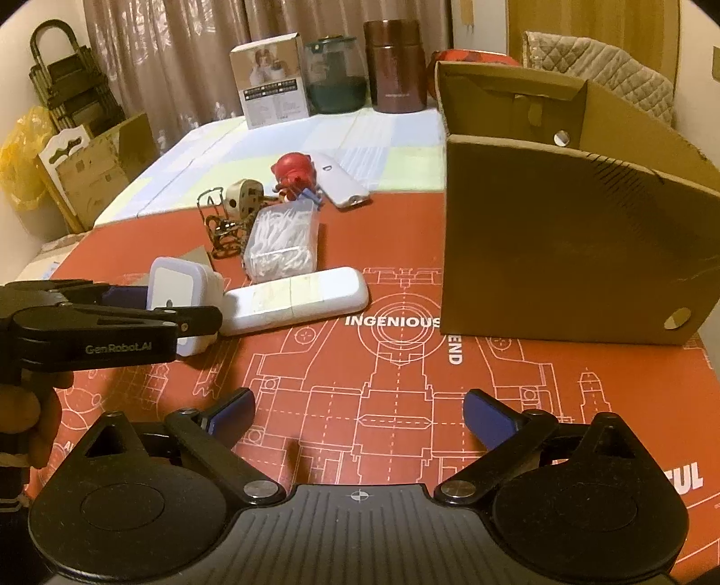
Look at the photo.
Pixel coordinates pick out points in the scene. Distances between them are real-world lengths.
Going straight from the spot at 588,366 to the spot at 401,291 covers 0.146 m.
The spot at 321,22 lies at a distance from the spot at 419,442 of about 1.628 m.
The spot at 481,33 is farther from the camera than the spot at 401,291 by 0.396 m.
The spot at 321,22 sits 1.069 m from the camera.
In this image, the depth of the spot at 588,155 is roughly 0.110 m.
